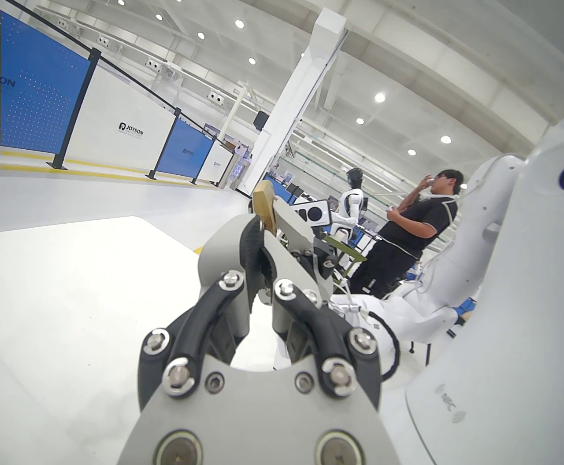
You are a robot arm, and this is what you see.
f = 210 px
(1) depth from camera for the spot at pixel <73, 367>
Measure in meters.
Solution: 0.256 meters.
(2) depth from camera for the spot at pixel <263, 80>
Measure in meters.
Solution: 6.719 meters.
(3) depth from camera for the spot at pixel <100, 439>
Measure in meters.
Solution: 0.210 meters.
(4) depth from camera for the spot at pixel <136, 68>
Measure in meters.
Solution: 6.256 meters.
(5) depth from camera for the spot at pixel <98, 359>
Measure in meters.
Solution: 0.282 meters.
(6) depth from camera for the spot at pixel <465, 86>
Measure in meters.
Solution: 3.976 meters.
